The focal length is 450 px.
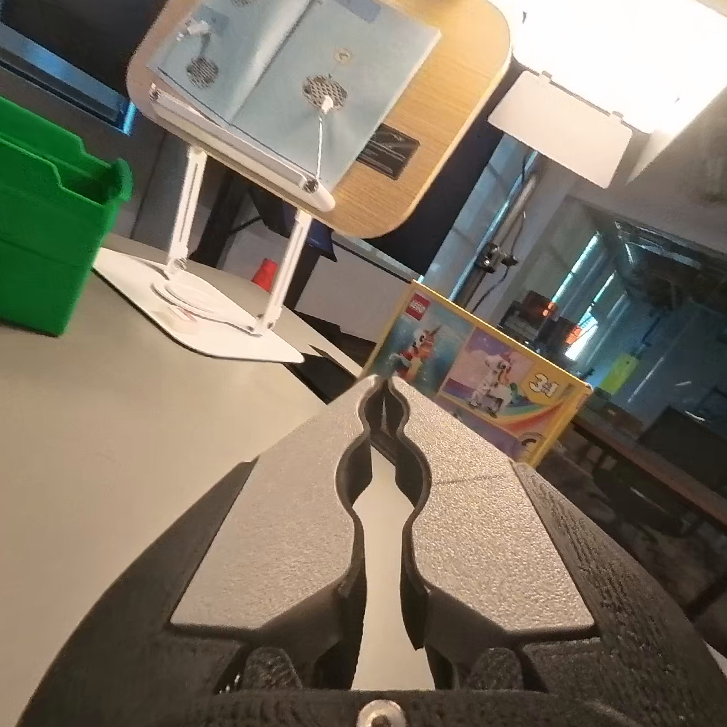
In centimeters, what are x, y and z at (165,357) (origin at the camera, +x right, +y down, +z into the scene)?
(-15.3, 0.0, 36.1)

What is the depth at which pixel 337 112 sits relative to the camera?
43.9 cm

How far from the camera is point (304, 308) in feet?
13.046

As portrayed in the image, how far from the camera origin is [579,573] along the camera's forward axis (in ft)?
0.218

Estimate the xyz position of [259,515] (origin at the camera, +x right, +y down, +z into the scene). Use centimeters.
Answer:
(-1.9, 2.9, 8.1)

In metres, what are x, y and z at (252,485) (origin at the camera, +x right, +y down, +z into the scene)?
(-0.022, 0.026, 0.089)

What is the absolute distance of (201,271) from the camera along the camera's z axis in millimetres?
685

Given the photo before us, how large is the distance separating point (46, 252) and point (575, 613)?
32.4 cm

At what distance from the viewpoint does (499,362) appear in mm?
386

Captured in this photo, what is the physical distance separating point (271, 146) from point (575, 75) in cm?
37.9

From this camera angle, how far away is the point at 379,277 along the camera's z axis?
4.435 metres

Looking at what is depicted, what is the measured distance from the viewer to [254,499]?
8.5 centimetres

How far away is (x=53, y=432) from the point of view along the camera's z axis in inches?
8.79

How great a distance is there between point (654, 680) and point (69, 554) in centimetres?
18.9

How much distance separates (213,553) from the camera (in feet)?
0.241

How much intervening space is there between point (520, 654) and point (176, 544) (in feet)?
0.192
